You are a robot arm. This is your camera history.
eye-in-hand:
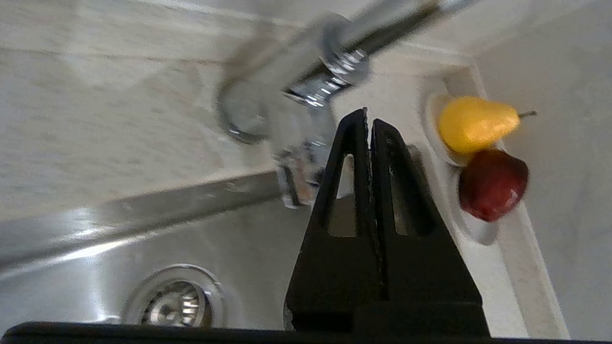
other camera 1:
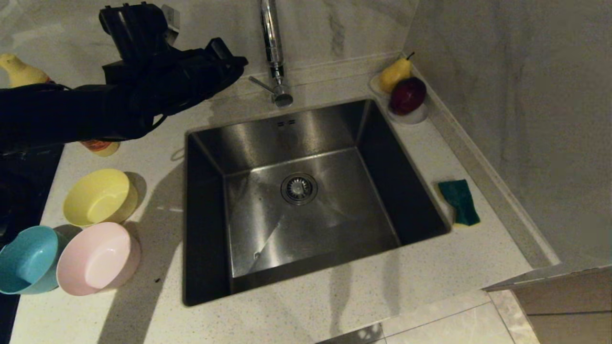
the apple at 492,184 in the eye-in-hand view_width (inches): 3.0
